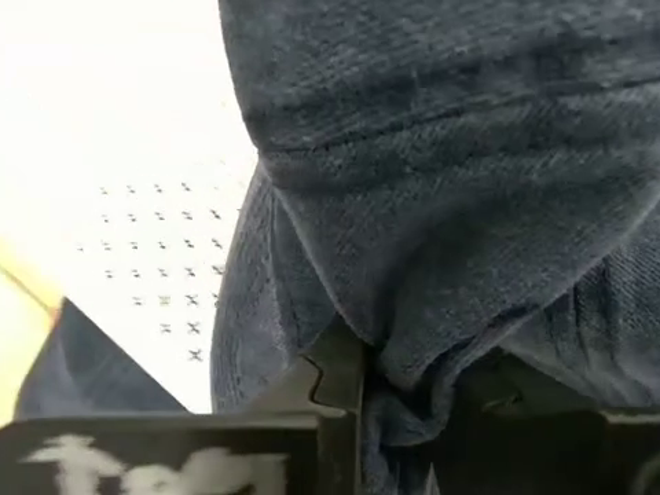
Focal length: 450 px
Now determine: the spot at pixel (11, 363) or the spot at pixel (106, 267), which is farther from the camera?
spot at pixel (11, 363)
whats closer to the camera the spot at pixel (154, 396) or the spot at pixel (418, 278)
spot at pixel (418, 278)
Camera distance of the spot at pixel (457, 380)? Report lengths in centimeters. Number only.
6.9
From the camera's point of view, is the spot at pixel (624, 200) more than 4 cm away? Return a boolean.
True
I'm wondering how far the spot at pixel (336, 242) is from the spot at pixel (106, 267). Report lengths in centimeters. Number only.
14.8
